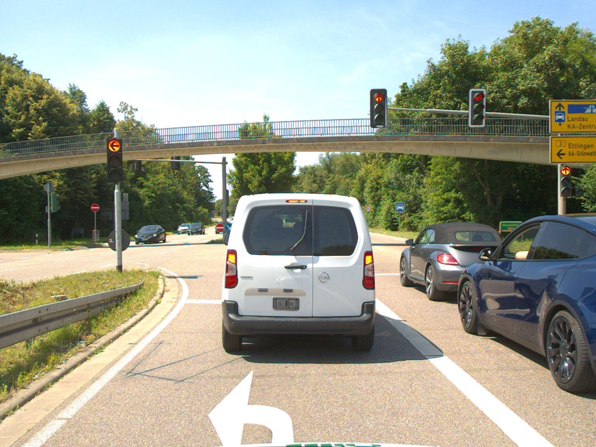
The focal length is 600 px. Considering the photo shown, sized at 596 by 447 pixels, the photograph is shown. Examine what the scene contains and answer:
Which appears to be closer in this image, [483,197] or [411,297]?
[411,297]

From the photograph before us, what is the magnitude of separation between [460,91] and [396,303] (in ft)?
103

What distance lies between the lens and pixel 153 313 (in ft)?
32.2

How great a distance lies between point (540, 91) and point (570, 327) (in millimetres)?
34886

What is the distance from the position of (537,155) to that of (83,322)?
102 feet

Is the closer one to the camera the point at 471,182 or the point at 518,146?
the point at 518,146

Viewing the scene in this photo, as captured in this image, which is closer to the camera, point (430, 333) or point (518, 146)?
point (430, 333)

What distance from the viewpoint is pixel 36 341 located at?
21.8 ft

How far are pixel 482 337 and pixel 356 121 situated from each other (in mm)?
29032

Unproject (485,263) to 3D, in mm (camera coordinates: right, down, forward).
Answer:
(2538, 510, 8104)

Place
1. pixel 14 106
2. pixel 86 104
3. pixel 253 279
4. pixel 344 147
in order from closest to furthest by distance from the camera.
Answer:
pixel 253 279 → pixel 344 147 → pixel 14 106 → pixel 86 104

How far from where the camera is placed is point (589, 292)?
5257 mm

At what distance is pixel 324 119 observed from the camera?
36.4 m

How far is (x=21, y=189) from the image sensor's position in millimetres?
51715

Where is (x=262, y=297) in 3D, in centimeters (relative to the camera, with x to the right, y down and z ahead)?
(-39, 77, 660)

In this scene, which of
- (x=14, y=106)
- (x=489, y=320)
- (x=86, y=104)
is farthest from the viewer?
(x=86, y=104)

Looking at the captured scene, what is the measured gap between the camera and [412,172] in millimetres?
58974

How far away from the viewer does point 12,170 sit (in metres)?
43.6

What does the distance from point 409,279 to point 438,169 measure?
114ft

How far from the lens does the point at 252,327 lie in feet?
21.3

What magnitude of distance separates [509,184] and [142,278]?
39.3 m

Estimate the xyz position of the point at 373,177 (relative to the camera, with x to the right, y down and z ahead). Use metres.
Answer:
(8.92, -5.21, 71.29)

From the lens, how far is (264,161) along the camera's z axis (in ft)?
158
